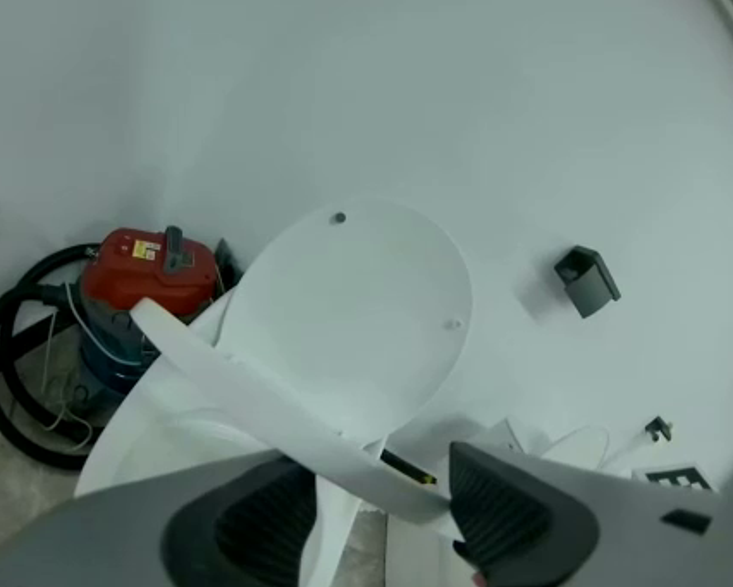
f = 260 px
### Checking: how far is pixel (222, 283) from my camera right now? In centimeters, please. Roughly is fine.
64 centimeters

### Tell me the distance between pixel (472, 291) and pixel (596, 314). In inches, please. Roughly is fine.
25 inches

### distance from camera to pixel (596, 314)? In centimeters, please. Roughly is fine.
66 centimeters

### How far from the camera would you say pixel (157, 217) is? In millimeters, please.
733 millimeters

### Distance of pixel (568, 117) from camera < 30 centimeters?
no

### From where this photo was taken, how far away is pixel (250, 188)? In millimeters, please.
705 millimeters

